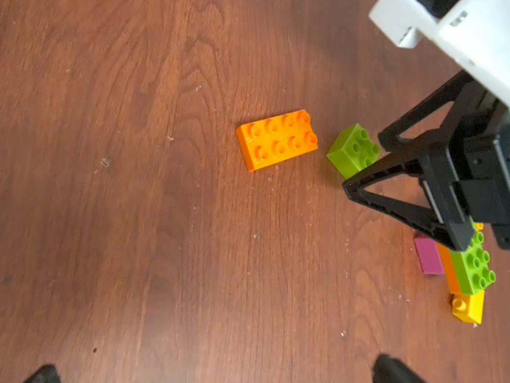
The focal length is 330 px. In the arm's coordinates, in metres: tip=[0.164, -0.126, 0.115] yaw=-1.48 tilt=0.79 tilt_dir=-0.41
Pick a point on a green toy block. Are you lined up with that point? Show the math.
Green toy block: at (472, 262)
Going straight down, the gripper lands at: (140, 313)
Error right in the image ~ 0.283 m
Error up in the image ~ 0.025 m
Image right, in the arm's axes = (cos(yaw), sin(yaw)) = (cos(-1.48), sin(-1.48)) = (0.091, -0.996)
Image up, in the arm's axes = (-sin(yaw), cos(yaw)) = (0.996, 0.091)
Move = error right * image right + error up * image up = 0.283 * (0.091, -0.996) + 0.025 * (0.996, 0.091) = (0.051, -0.280) m
Goal = tip + move = (0.164, -0.126) + (0.051, -0.280) = (0.215, -0.406) m
Length of the move = sqrt(0.051**2 + (-0.280)**2) = 0.285 m
Lined up (within 0.02 m)? 0.285 >= 0.02, so no
